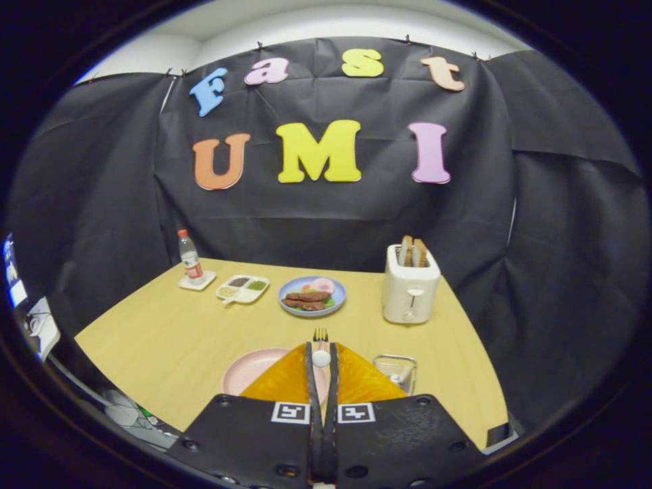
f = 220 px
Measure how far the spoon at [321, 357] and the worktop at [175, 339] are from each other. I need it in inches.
~20.2 inches
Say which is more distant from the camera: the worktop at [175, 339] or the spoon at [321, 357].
the worktop
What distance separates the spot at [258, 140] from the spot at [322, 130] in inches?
~11.0 inches
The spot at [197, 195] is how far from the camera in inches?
~35.7 inches
